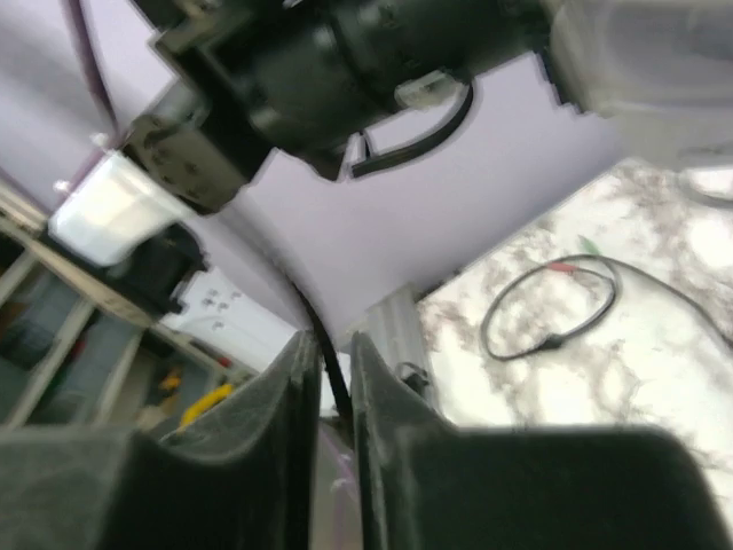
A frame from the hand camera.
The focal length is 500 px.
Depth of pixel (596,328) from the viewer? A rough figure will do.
It's roughly 54 centimetres from the lens.
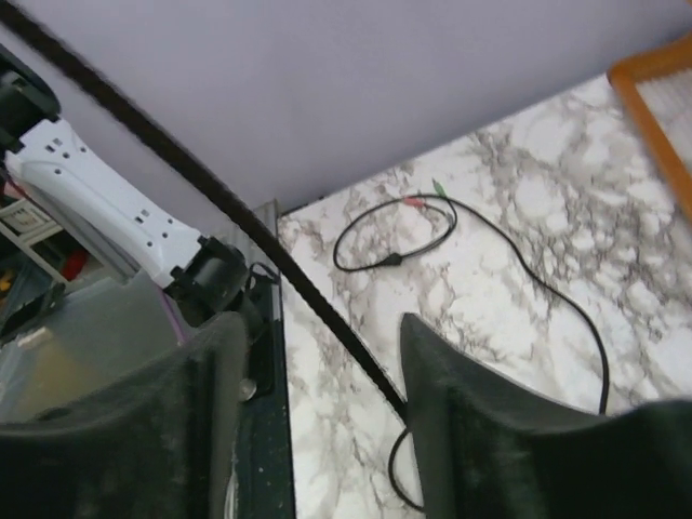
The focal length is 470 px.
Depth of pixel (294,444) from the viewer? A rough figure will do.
It's roughly 48 centimetres from the lens.
